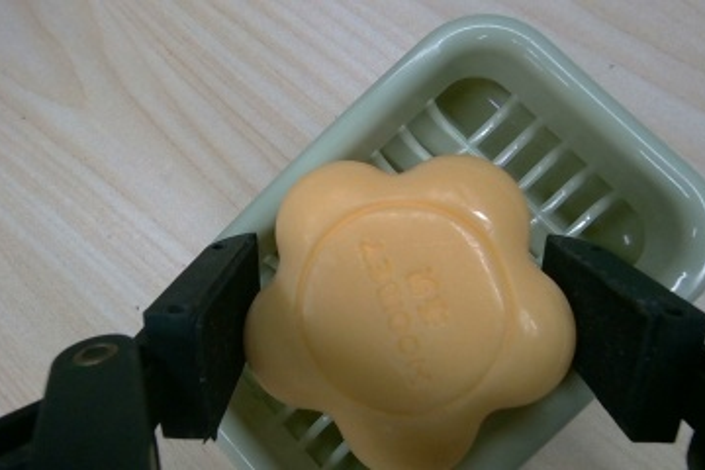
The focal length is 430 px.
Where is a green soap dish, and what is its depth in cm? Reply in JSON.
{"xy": [484, 94], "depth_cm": 11.9}
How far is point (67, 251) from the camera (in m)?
0.145
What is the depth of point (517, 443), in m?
0.095
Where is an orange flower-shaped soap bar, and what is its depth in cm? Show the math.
Pixel: (412, 331)
Edges: (251, 312), (568, 312)
Apparent span = 568 - 251 = 317 px
Real span ~ 5.6 cm
Distance = focal length * real span / apparent span = 430 * 5.6 / 317 = 7.6 cm
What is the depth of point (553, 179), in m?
0.117
